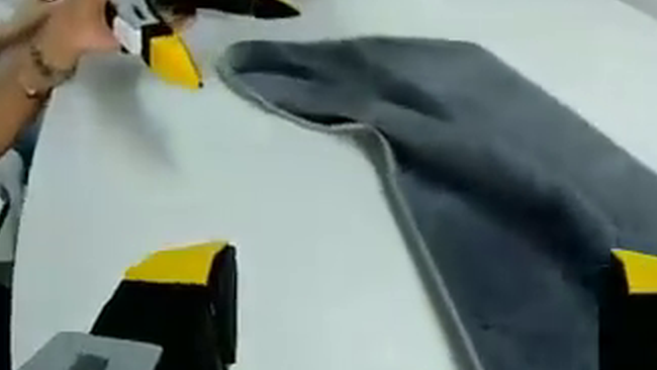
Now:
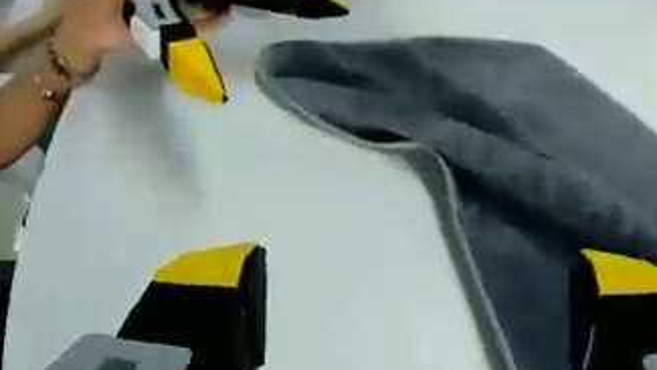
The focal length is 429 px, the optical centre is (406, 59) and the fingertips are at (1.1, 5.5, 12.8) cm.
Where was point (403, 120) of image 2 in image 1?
[352, 107]
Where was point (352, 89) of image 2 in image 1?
[308, 82]
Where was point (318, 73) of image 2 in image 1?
[275, 68]
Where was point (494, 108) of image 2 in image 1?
[432, 96]
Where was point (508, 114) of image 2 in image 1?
[445, 102]
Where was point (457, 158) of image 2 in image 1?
[399, 136]
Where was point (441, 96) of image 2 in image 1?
[384, 86]
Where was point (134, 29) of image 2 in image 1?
[117, 29]
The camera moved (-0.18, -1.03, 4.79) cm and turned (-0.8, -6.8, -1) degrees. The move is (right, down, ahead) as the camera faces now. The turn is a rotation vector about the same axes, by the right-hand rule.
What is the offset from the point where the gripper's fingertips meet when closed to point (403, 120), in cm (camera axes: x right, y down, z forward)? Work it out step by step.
In image 1: (352, 107)
Lens distortion: small
Without the rotation = (352, 107) rotated by (0.8, 6.8, 1) degrees = (402, 100)
Parallax in y = 100 - 120 = -20 px
Pixels from centre = 100 - 59 = 41 px
Depth = (focal length * move down - pixels from centre * move ahead) / parallax = (429 * (-1.03) - 41 * 4.79) / (-20) = (-441.87 - 196.39) / (-20) = -638.26 / (-20) = 31.9 cm
Right of the camera = (x - centre x) * depth / focal length = (403 - 406) * 31.9 / 429 = -0.2 cm
Down from the camera = (y - centre y) * depth / focal length = (120 - 59) * 31.9 / 429 = 4.5 cm
Offset = (right, down, depth) - fingertips = (-0.2, 4.5, 31.9) - (1.1, 5.5, 12.8) = (-1.3, -1.0, 19.1) cm
Is that point where the fingertips would close? no
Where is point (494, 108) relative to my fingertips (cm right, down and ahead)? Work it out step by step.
In image 1: (432, 96)
Lens distortion: small
Without the rotation = (432, 96) rotated by (0.8, 6.8, 1) degrees = (483, 91)
Parallax in y = 91 - 108 = -17 px
Pixels from centre = 91 - 59 = 32 px
Depth = (focal length * move down - pixels from centre * move ahead) / parallax = (429 * (-1.03) - 32 * 4.79) / (-17) = (-441.87 - 153.28) / (-17) = -595.15 / (-17) = 35.0 cm
Right of the camera = (x - centre x) * depth / focal length = (494 - 406) * 35.0 / 429 = 7.2 cm
Down from the camera = (y - centre y) * depth / focal length = (108 - 59) * 35.0 / 429 = 4.0 cm
Offset = (right, down, depth) - fingertips = (7.2, 4.0, 35.0) - (1.1, 5.5, 12.8) = (6.1, -1.5, 22.2) cm
Is that point where the fingertips would close? no
